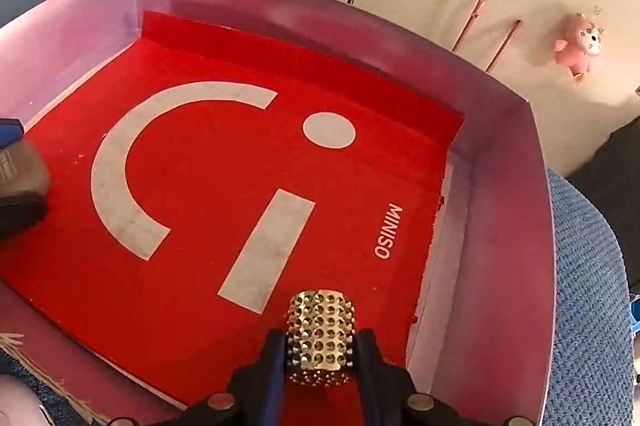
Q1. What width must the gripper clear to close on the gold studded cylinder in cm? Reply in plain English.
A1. That'd be about 2.3 centimeters.

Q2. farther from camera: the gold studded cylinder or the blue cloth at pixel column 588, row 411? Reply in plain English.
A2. The blue cloth sits farther back.

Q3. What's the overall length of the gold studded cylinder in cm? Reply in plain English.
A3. Best guess, 3.5 centimeters.

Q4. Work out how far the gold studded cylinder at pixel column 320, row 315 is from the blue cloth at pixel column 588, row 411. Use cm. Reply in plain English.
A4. ~20.7 centimeters

